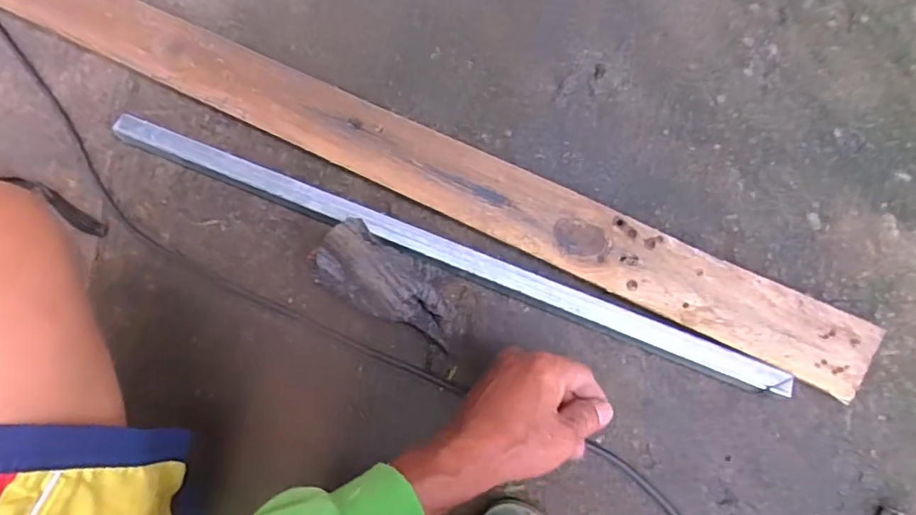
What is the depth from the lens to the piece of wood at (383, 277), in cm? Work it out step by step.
Edges: (315, 250), (451, 333)
Physical size across the view ≈ 13.0 cm
Apparent size = √((451 − 315)² + (333 − 250)²) = 159 px
Focal length ≈ 550 px
Distance = focal length × physical size / apparent size = 550 × 13.0 / 159 = 45.0 cm
